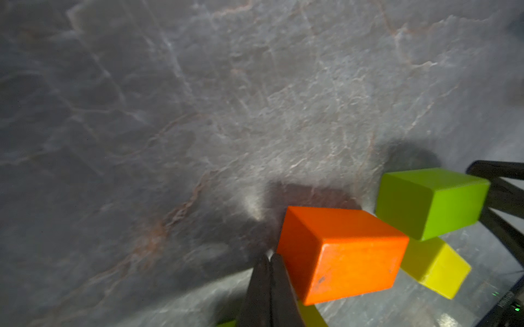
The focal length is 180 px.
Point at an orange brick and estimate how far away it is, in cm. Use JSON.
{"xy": [341, 250], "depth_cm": 7.5}
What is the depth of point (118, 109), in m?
0.063
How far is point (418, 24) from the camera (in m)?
0.104
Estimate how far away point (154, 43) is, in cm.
6.2
